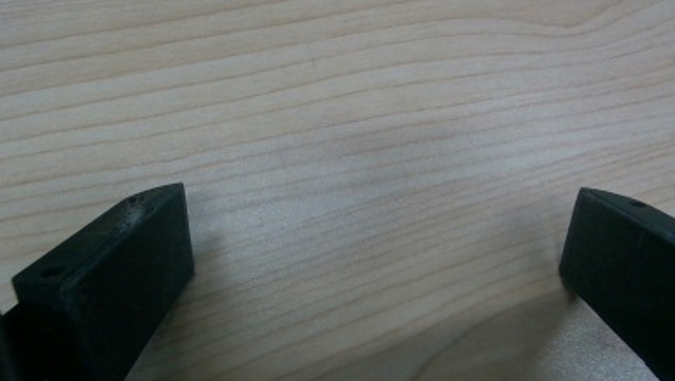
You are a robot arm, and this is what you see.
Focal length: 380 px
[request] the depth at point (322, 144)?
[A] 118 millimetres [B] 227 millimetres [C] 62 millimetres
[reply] A
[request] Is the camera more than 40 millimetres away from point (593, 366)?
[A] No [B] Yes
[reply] B
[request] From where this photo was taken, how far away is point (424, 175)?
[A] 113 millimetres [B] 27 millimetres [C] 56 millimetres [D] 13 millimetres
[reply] A
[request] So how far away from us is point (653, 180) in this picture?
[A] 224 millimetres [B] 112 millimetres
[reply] B
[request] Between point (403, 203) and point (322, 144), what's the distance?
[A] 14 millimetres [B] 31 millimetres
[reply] B
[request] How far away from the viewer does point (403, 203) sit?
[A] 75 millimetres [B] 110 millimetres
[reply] B
